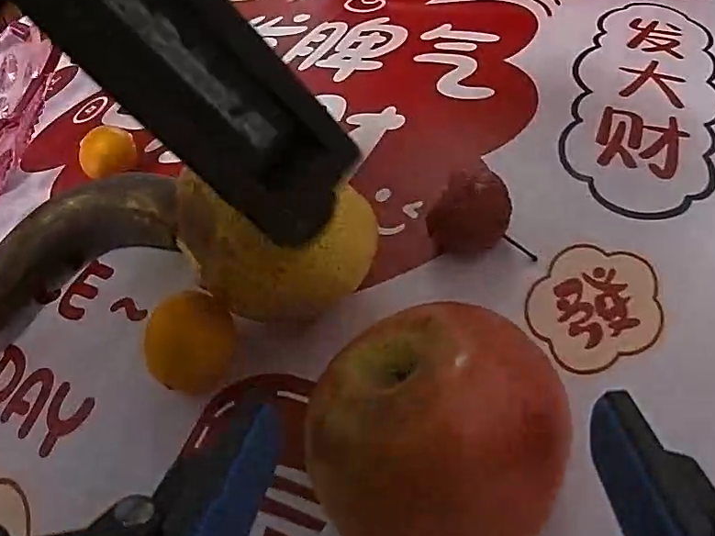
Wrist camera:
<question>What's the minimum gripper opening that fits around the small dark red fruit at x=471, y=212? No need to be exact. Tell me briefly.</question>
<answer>Maybe 3 centimeters.</answer>
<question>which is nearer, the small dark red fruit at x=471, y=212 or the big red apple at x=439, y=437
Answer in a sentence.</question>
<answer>The big red apple is closer to the camera.</answer>
